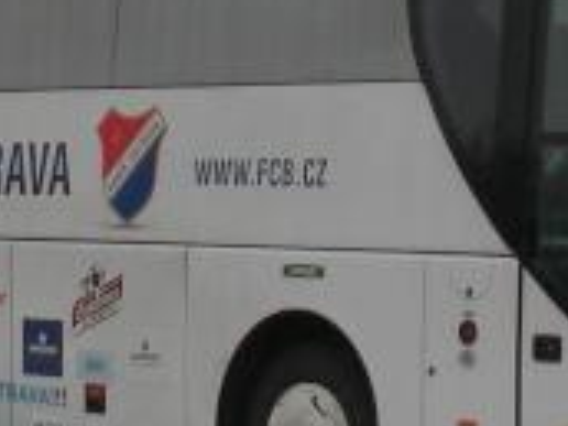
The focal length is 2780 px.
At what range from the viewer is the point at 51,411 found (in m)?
15.2

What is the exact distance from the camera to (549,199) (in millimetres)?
12548

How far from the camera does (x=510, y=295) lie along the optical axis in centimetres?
1264

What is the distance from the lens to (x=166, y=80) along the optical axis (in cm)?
1462

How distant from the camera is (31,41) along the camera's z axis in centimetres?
1563

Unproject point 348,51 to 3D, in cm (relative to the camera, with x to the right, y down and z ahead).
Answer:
(32, -79, 1359)

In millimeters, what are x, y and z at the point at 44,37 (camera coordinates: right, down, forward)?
(-1341, -981, 15531)

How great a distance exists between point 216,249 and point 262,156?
585 millimetres

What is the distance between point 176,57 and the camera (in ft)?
47.8

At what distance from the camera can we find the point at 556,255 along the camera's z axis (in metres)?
12.5

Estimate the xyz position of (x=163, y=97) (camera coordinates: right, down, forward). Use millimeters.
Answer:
(-635, -609, 14617)

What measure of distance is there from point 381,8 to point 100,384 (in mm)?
2812

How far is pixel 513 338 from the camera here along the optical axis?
497 inches

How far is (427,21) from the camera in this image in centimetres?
1316
